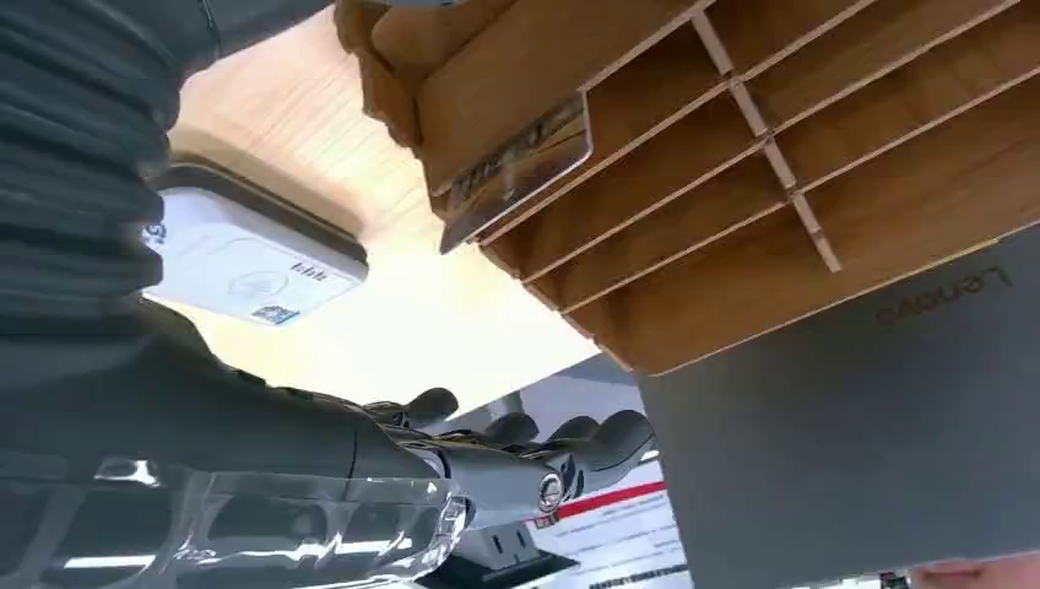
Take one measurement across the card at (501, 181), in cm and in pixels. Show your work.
Real size ≈ 5.7 cm
Opposite edges: (444, 222), (589, 119)
Apparent size = √((589 − 444)² + (222 − 119)²) = 178 px
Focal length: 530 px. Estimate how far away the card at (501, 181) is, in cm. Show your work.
Depth = focal length × real size / apparent size = 530 × 5.7 / 178 = 17.0 cm
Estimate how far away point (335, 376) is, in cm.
53.6
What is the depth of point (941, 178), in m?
0.21
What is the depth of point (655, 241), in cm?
22.2
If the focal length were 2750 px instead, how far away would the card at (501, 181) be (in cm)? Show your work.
Depth = focal length × real size / apparent size = 2750 × 5.7 / 178 = 88.1 cm
